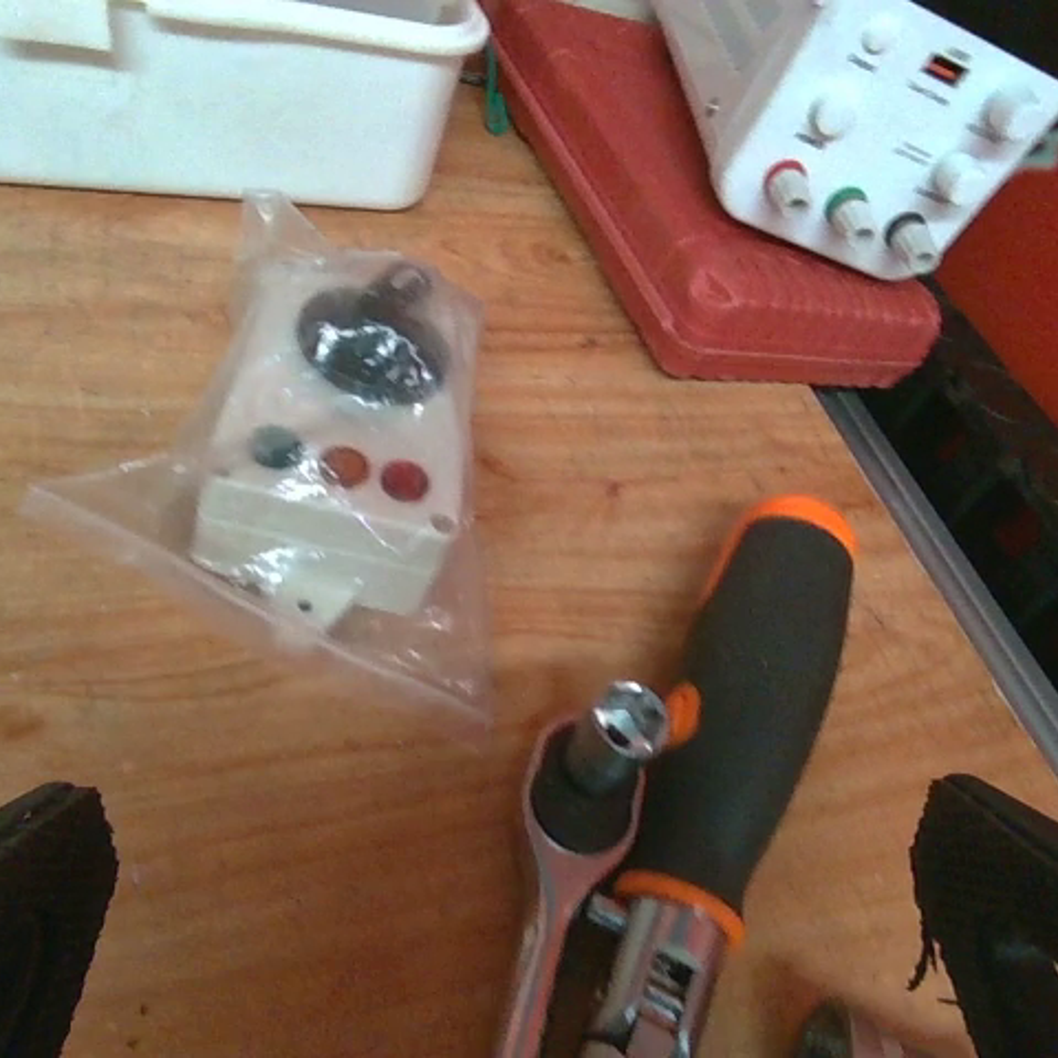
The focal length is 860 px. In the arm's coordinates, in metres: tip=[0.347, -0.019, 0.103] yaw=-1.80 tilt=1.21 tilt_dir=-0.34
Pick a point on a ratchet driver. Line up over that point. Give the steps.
Ratchet driver: pixel (743, 686)
Going straight down, the gripper lands at: (389, 1008)
Error right in the picture ≈ 0.068 m
Error up in the picture ≈ 0.062 m
Picture right, in the arm's axes = (cos(yaw), sin(yaw)) = (cos(-1.80), sin(-1.80)) = (-0.227, -0.974)
Picture up, in the arm's axes = (-sin(yaw), cos(yaw)) = (0.974, -0.227)
Move = error right · picture right + error up · picture up = 0.068 · (-0.227, -0.974) + 0.062 · (0.974, -0.227) = (0.045, -0.080) m
Goal = tip + move = (0.347, -0.019) + (0.045, -0.080) = (0.392, -0.099) m
Length of the move = √(0.045² + (-0.080)²) = 0.092 m
Already lined up (within 0.02 m)? 0.092 ≥ 0.02, so no
